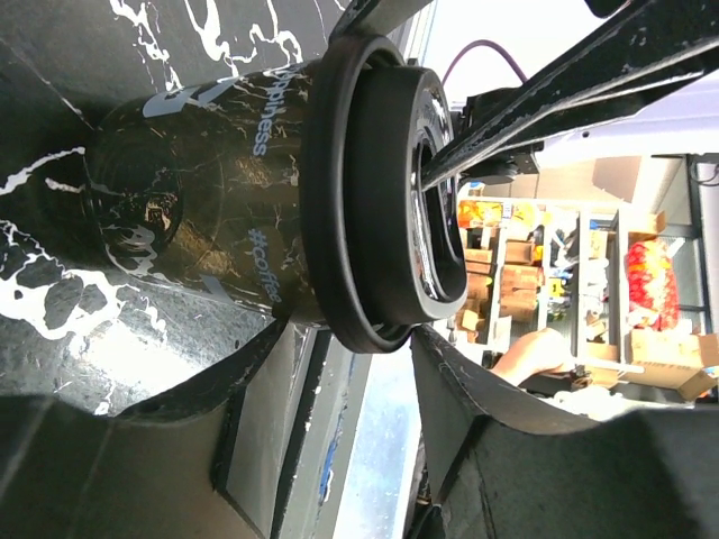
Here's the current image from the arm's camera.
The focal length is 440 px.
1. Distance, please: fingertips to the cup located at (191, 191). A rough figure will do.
68 mm.
